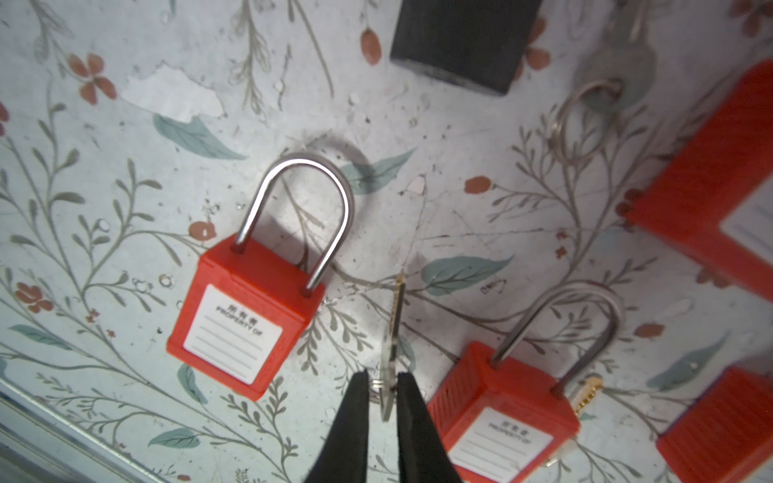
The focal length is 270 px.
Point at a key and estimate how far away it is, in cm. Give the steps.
Position in the image: (624, 62)
Opposite edges: (603, 42), (654, 77)
Size in the image = √((654 − 603)² + (77 − 42)²) = 62 px
Physical size ≈ 1.7 cm
Distance from the camera = focal length × physical size ÷ size in the image = 270 × 1.7 ÷ 62 = 7.4 cm
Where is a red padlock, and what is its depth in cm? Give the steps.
Position in the image: (253, 300)
Opposite edges: (206, 374), (329, 162)
Size in the image = √((329 − 206)² + (374 − 162)²) = 245 px
Physical size ≈ 8.6 cm
Distance from the camera = focal length × physical size ÷ size in the image = 270 × 8.6 ÷ 245 = 9.5 cm
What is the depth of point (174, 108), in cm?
8.8
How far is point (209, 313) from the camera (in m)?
0.091
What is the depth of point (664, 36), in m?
0.070
